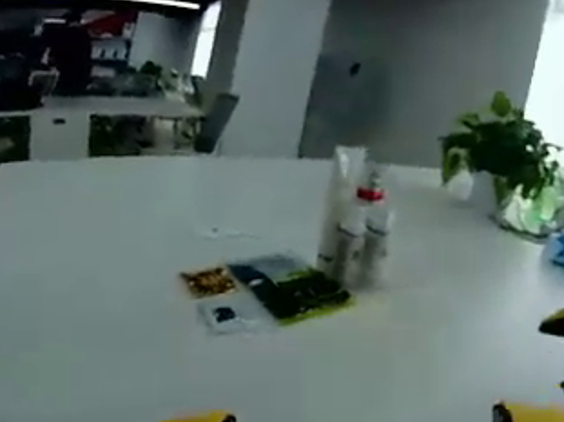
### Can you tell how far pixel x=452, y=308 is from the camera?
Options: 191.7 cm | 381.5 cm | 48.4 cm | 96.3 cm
48.4 cm

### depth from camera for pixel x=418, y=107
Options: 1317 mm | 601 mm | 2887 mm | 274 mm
2887 mm

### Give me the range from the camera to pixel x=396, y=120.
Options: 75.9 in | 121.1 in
121.1 in

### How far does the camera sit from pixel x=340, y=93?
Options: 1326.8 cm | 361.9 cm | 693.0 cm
361.9 cm

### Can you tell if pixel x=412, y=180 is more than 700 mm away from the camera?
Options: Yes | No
Yes

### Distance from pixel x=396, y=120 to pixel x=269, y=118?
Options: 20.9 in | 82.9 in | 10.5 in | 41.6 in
41.6 in

